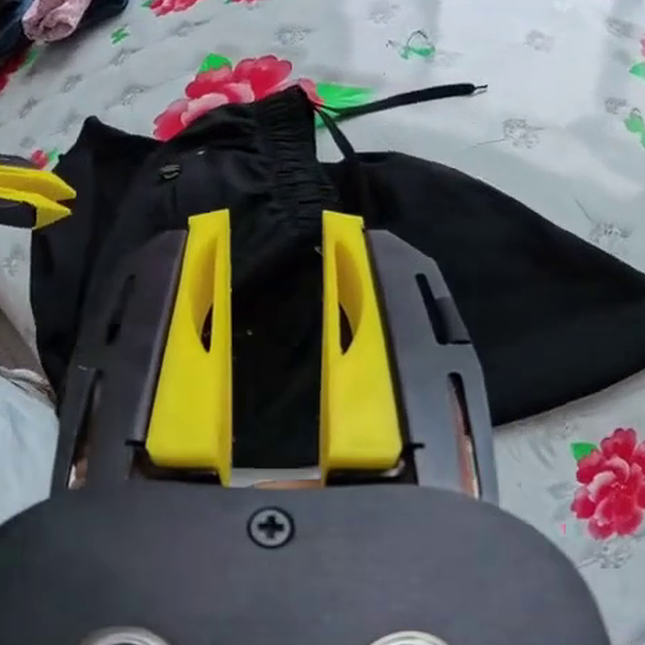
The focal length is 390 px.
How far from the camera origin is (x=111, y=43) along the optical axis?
0.548 m

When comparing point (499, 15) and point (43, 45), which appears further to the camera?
point (43, 45)

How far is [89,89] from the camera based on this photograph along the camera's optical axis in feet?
1.725

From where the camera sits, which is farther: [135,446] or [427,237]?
[427,237]

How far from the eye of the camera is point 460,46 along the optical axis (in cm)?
38.2

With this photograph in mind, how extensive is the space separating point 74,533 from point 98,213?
1.587ft

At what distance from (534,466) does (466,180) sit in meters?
0.243

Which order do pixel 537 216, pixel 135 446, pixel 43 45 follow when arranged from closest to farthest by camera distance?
pixel 135 446, pixel 537 216, pixel 43 45

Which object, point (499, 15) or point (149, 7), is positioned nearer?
point (499, 15)

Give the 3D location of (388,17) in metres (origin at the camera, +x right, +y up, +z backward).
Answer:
(0.104, 0.390, -0.415)

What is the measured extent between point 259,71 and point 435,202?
0.310m

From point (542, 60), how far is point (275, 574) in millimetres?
518

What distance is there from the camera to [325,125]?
1.282 ft

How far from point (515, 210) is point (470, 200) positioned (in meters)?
0.040

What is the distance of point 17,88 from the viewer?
0.610 m

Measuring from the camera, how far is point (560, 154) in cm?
33.3

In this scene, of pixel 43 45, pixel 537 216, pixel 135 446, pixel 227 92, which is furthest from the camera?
pixel 43 45

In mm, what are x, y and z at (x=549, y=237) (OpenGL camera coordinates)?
(192, 61, -300)

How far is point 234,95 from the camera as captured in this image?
436 millimetres

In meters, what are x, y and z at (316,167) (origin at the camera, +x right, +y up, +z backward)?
(-0.004, 0.149, -0.364)

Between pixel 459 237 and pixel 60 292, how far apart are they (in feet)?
1.405

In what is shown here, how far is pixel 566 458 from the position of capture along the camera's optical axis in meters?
0.289

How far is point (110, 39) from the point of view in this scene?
1.826 ft
